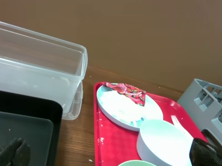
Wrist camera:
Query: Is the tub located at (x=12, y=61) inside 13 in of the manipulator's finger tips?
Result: Yes.
